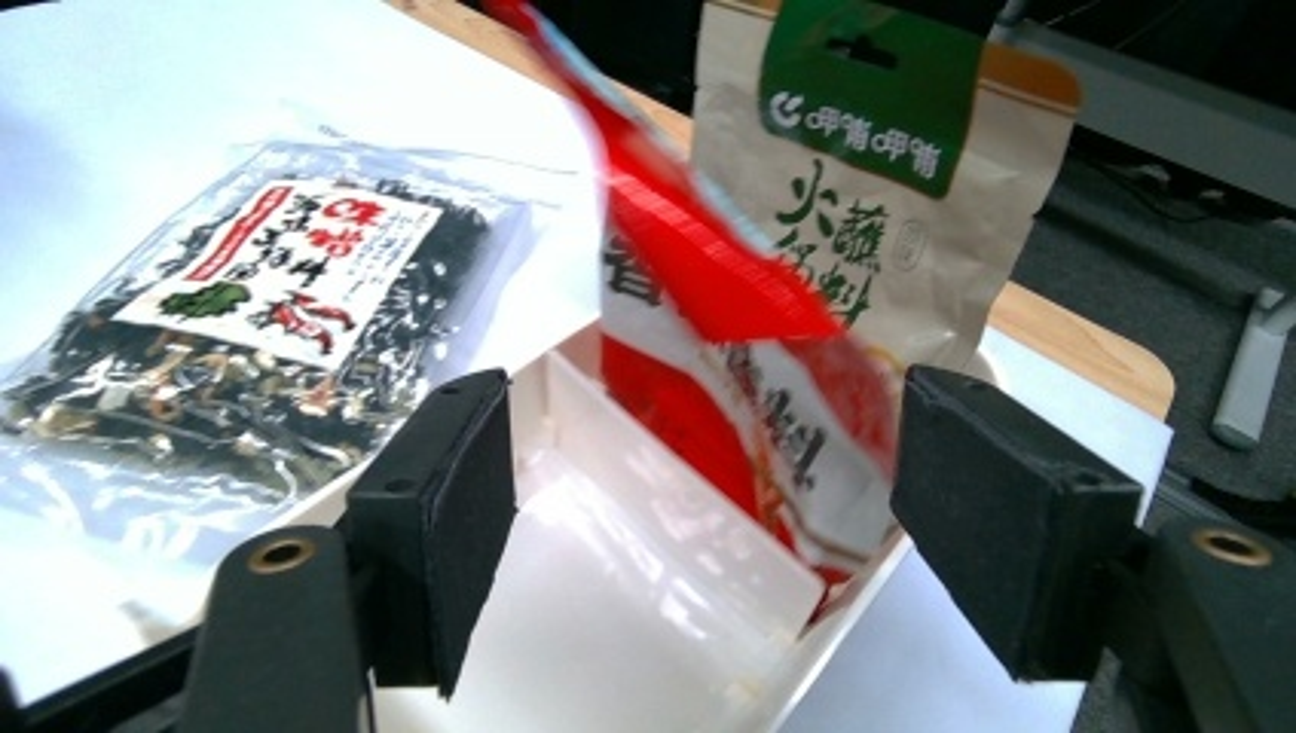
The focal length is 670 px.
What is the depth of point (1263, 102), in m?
1.311
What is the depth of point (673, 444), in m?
0.246
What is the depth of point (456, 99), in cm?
46.8
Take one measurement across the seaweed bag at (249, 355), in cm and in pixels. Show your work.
Physical size ≈ 26.2 cm
Edges: (68, 527), (461, 156)
Size in pixels = √((461 - 68)² + (527 - 156)²) = 540 px
